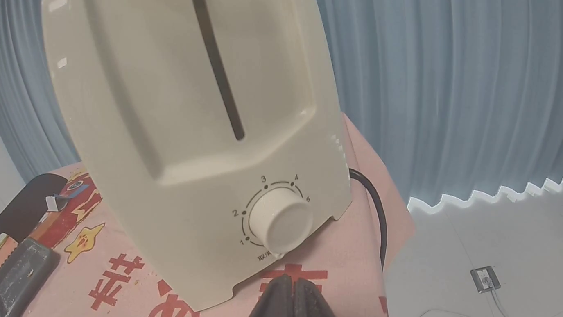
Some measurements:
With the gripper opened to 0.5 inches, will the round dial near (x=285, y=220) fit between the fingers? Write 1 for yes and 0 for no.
0
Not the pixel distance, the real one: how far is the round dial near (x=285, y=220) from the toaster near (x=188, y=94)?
0.063 metres
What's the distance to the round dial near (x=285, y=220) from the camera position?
0.091 metres
